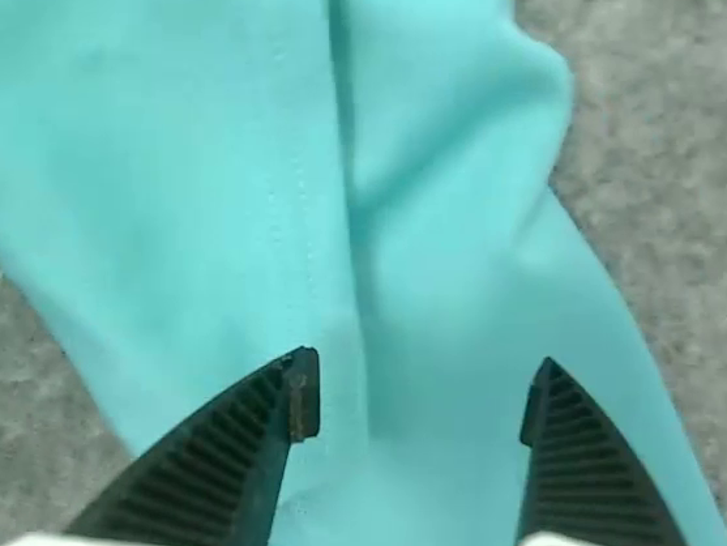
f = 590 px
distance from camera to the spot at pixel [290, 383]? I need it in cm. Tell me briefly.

11.9cm, roughly.

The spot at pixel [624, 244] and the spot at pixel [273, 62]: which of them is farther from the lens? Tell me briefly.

the spot at pixel [624, 244]

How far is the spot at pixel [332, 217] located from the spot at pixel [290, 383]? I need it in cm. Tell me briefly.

~3.9cm

